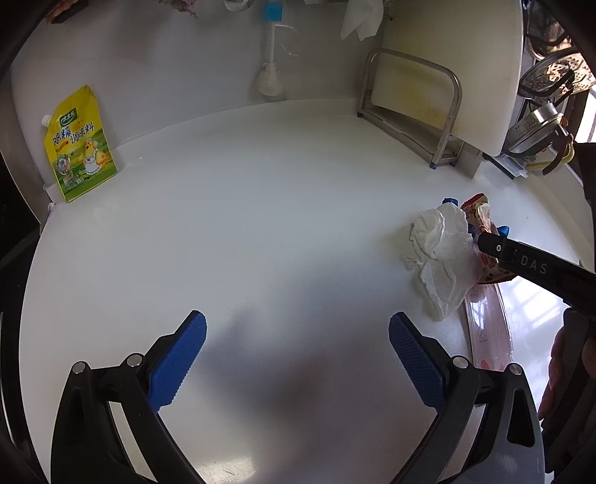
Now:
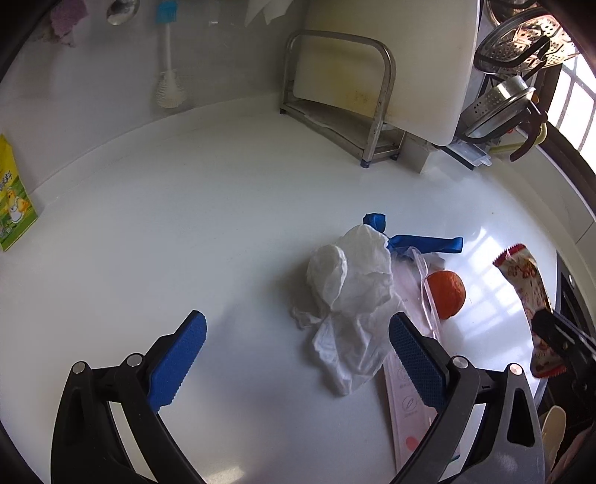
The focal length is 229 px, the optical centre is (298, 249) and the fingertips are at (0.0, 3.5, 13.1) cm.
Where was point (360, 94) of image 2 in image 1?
[432, 109]
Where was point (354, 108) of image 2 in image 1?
[426, 121]
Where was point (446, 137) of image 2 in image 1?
[495, 150]
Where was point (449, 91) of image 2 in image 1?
[499, 113]
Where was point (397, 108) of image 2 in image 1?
[460, 123]
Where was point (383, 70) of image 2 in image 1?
[453, 94]
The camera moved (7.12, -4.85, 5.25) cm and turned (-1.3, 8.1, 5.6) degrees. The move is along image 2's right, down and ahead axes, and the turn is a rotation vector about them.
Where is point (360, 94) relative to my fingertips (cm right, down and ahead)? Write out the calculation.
In image 1: (432, 109)
Lens distortion: too large to triangulate
Depth: about 23.2 cm
Right of the camera: about 7.9 cm
Down from the camera: about -19.5 cm
Offset = (right, down, depth) - fingertips = (7.9, -19.5, 23.2) - (0.0, 3.5, 13.1) = (7.9, -23.0, 10.1) cm
Between the fingers? no
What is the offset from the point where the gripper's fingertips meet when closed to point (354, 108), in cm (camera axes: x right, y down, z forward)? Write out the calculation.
In image 1: (426, 121)
Lens distortion: too large to triangulate
Depth: about 25.1 cm
Right of the camera: about 7.3 cm
Down from the camera: about -18.3 cm
Offset = (right, down, depth) - fingertips = (7.3, -18.3, 25.1) - (0.0, 3.5, 13.1) = (7.3, -21.8, 12.0) cm
Between the fingers? no
